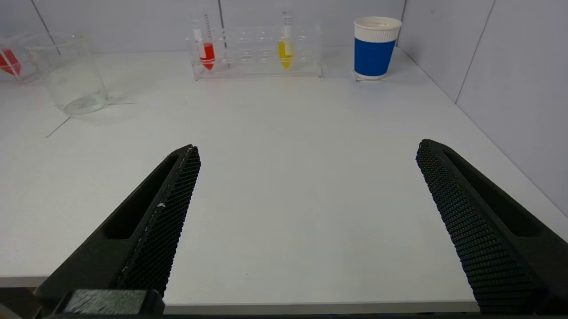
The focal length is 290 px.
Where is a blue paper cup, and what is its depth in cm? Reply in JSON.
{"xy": [377, 29], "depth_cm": 45.2}
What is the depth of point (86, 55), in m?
0.42
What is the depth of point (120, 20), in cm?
63.4
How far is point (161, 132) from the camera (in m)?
0.40
